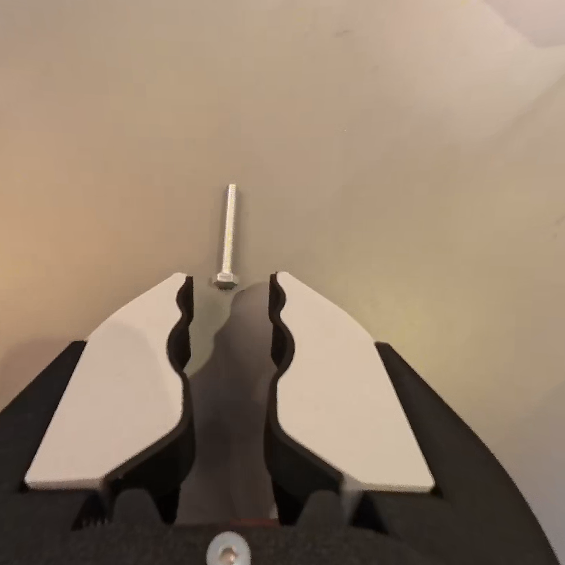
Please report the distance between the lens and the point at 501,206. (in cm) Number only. 17.6
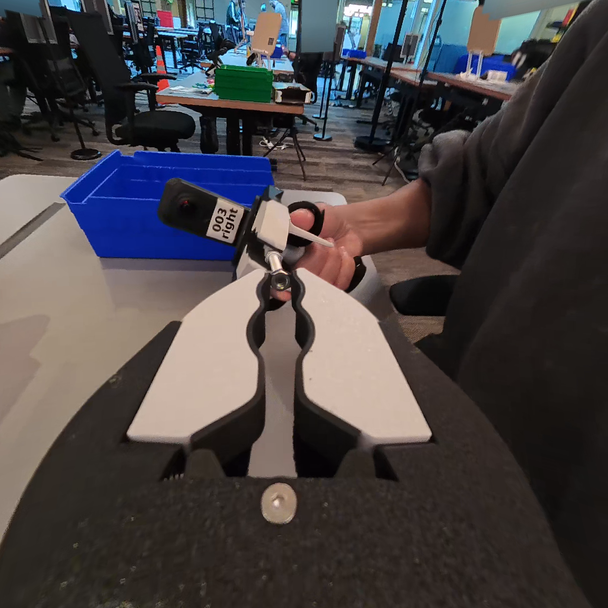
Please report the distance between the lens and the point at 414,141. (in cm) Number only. 344.9
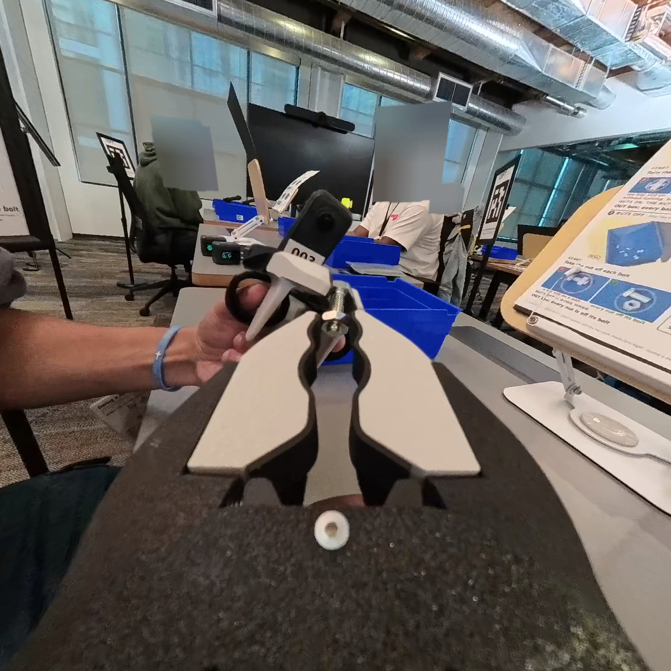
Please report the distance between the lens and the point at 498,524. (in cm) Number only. 5.4
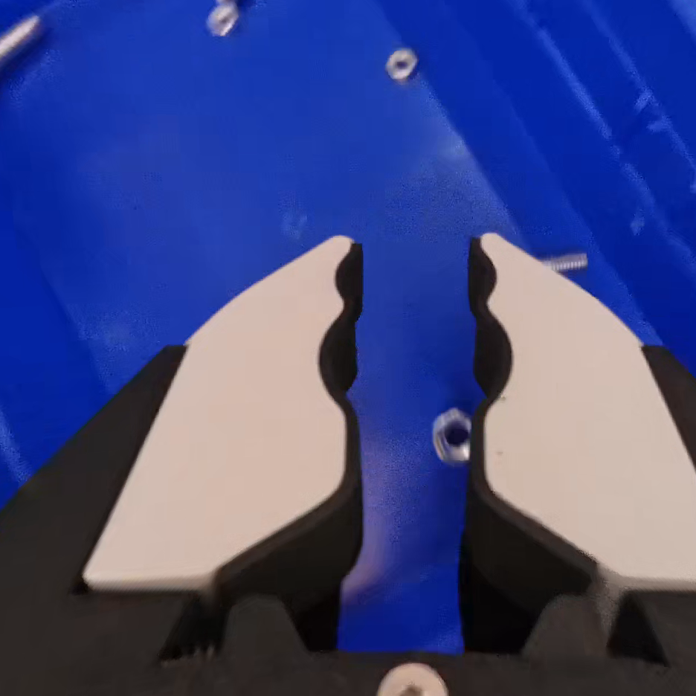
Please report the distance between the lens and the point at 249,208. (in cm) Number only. 22.8
